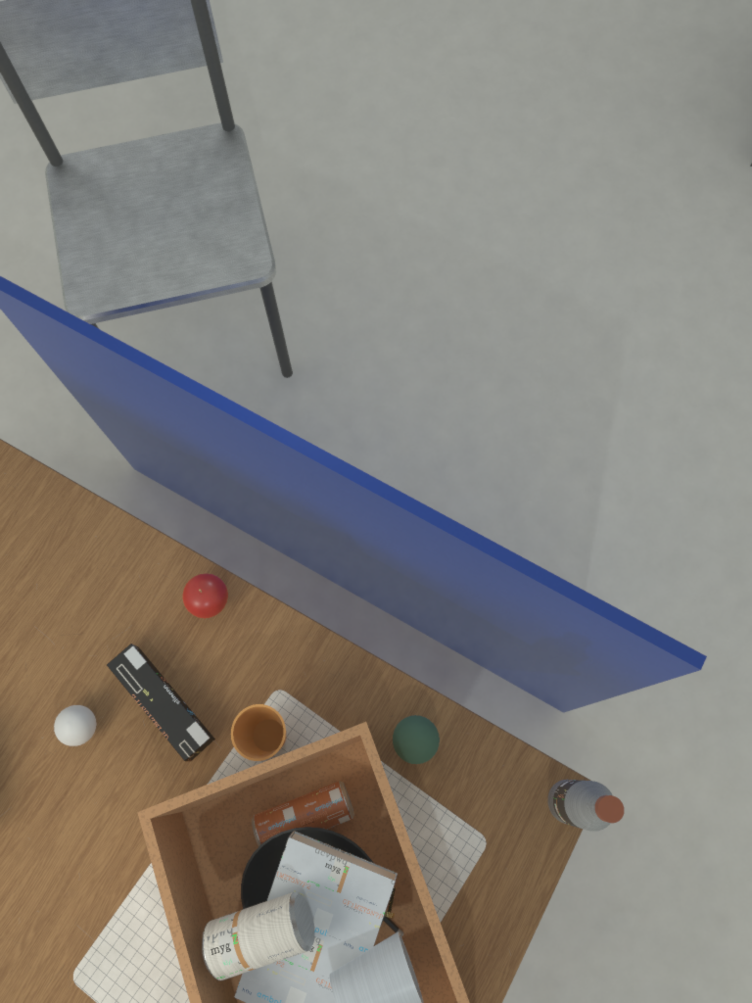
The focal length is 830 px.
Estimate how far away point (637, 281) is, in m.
2.221
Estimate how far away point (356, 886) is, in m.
1.016
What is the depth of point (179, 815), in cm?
115.3
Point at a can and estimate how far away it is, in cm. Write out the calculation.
Position in the image: (305, 812)
Edge pixels: (255, 836), (349, 798)
Size in pixels = √((349 − 255)² + (836 − 798)²) = 101 px
Physical size ≈ 13.4 cm
Distance = focal length × physical size / size in pixels = 830 × 13.4 / 101 = 110.1 cm
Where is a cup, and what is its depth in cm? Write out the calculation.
Position in the image: (378, 976)
Edge pixels: (333, 993), (412, 966)
Size in pixels = √((412 − 333)² + (993 − 966)²) = 83 px
Physical size ≈ 9.7 cm
Distance = focal length × physical size / size in pixels = 830 × 9.7 / 83 = 97.0 cm
